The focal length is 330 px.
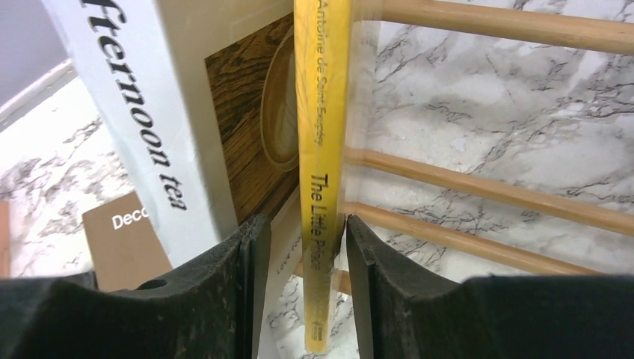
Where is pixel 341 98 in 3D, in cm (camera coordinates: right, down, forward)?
(0.7, -2.5, 9.6)

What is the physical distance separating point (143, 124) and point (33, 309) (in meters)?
0.084

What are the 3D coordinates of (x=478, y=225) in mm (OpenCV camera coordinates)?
(142, 39, 286)

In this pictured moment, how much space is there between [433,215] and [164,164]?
9.63 inches

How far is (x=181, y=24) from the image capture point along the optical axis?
0.273ft

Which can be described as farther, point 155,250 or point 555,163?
point 155,250

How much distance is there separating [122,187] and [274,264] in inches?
11.44

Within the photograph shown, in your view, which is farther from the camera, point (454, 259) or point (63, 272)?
point (63, 272)

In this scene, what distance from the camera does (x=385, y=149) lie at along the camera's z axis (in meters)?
0.314

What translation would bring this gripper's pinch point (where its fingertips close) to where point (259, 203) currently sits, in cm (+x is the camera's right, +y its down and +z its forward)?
(-2.2, -0.9, 0.1)

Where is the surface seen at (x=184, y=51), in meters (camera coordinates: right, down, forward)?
(-0.036, -0.035, 0.087)

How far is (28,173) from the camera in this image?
0.426m

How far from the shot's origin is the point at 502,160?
0.287m

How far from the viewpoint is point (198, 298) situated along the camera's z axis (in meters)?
0.066

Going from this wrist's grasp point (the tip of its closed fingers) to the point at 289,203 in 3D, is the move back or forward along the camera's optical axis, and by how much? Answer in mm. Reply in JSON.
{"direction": "forward", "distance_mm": 34}

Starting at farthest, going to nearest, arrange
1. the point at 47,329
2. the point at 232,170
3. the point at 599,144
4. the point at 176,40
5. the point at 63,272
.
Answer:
the point at 63,272, the point at 599,144, the point at 232,170, the point at 176,40, the point at 47,329

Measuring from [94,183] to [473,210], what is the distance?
0.430 meters

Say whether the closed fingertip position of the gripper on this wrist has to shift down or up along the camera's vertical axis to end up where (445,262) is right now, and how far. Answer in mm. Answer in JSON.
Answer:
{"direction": "down", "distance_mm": 53}

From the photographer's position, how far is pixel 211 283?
7.5 cm

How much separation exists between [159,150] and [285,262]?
0.119 metres

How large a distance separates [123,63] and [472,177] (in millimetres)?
243

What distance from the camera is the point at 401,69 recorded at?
0.318m

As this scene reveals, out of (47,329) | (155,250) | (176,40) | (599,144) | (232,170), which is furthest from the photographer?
(155,250)

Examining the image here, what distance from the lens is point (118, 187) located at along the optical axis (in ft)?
1.270

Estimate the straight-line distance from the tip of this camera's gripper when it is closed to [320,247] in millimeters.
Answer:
20

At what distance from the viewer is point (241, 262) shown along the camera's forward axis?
0.099m

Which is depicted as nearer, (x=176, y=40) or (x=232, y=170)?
(x=176, y=40)
